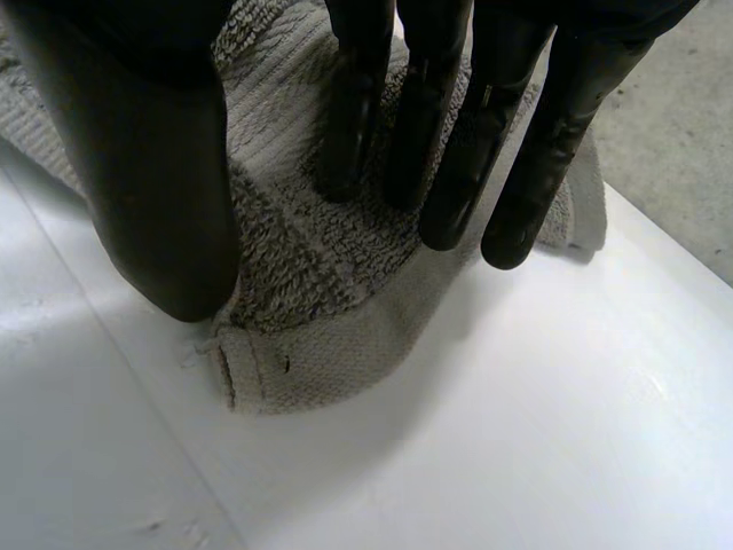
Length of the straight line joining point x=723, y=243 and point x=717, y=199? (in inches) 1.8 inches
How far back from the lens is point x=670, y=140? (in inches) 18.4 inches
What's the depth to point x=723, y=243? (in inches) 18.1 inches
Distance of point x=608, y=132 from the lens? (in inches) 19.7 inches
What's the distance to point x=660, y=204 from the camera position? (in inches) 19.1 inches
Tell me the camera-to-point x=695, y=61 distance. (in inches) 17.4 inches
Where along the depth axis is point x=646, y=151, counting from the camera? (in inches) 19.0 inches
